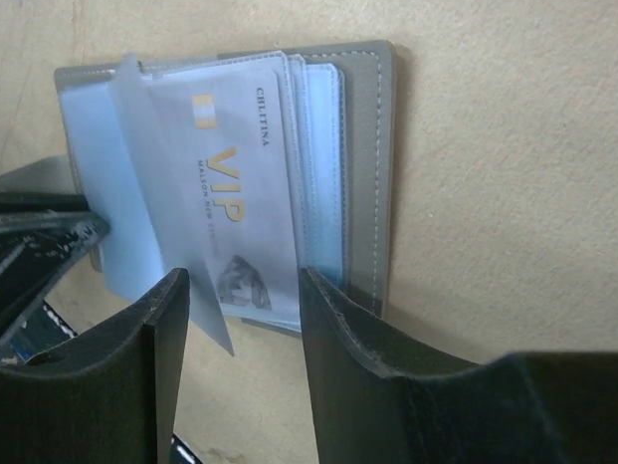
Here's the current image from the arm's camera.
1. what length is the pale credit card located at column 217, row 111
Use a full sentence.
The physical length of the pale credit card located at column 217, row 111 comes to roughly 88 millimetres.
